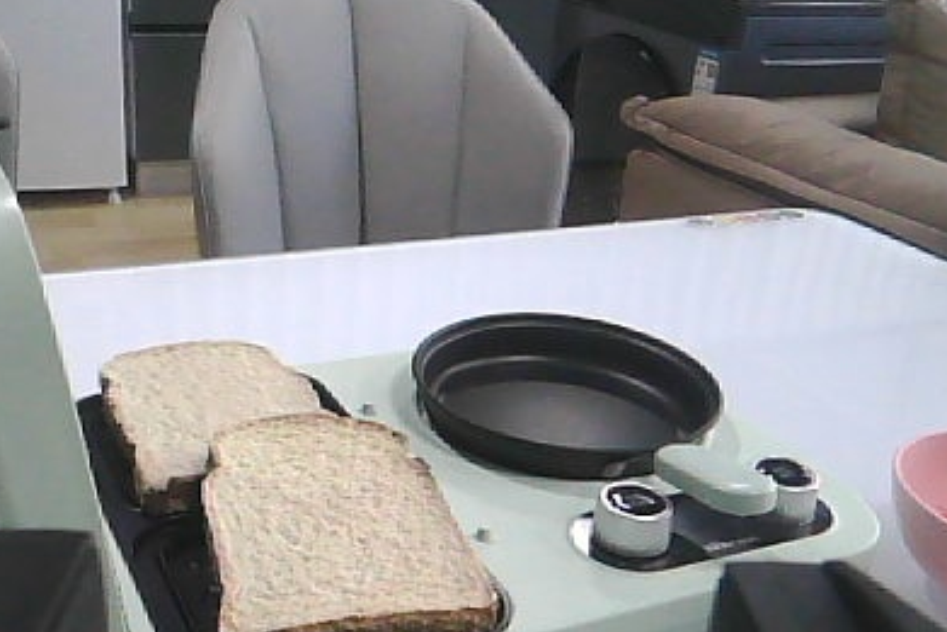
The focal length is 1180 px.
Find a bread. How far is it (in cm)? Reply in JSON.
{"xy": [345, 553], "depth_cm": 47.8}
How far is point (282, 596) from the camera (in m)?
0.451
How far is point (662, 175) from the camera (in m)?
1.988
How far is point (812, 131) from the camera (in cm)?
178.0
